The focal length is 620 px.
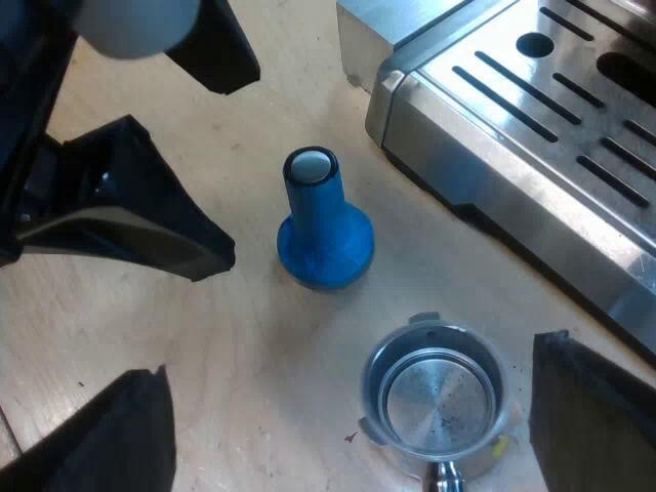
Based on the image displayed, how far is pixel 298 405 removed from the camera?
0.29m

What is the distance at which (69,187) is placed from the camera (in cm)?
15.9

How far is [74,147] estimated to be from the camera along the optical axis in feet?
0.54

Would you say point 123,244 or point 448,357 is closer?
point 123,244

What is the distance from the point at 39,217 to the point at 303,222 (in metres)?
0.15

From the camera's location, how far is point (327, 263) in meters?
0.31

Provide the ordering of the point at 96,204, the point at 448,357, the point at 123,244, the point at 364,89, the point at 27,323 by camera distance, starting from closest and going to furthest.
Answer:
the point at 96,204
the point at 123,244
the point at 448,357
the point at 27,323
the point at 364,89

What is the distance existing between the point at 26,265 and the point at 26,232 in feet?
0.65

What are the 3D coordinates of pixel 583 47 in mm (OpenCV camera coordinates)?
(123, -104, 314)

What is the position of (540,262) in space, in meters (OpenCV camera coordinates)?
(0.097, 0.003, 0.299)

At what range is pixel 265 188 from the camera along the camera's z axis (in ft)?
1.18

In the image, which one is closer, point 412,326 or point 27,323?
point 412,326

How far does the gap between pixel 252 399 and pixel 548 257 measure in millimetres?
151

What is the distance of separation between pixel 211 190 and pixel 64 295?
0.320 ft

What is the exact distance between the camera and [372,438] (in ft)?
0.86

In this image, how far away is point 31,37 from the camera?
15.3 cm

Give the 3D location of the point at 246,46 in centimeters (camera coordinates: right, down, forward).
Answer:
(-3.6, -8.3, 24.8)

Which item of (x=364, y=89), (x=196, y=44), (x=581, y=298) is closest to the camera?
(x=196, y=44)

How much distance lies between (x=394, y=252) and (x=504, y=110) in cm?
8.9

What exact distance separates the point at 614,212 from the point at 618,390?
0.20 metres

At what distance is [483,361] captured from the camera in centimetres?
26.2

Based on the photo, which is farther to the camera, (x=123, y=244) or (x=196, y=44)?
(x=196, y=44)

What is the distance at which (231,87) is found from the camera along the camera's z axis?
264 millimetres
